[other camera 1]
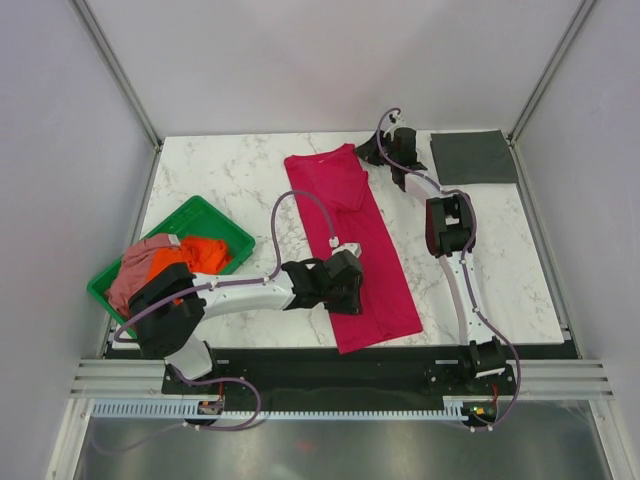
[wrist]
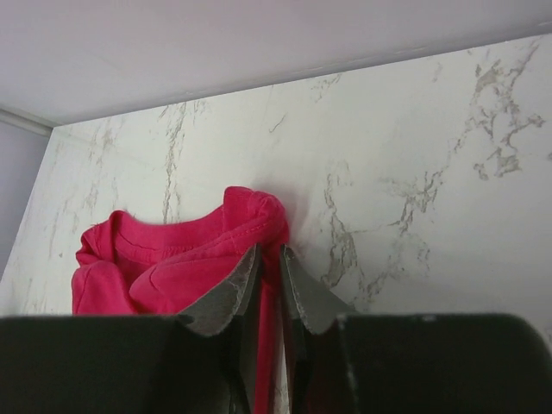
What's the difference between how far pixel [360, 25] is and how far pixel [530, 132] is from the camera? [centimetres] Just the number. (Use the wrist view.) 2.9
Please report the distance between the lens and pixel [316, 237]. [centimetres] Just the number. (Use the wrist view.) 14.8
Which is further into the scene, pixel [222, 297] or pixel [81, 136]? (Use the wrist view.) pixel [81, 136]
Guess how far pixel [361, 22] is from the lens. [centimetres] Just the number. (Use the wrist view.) 13.0
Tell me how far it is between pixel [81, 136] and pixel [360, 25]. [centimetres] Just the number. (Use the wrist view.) 44.5
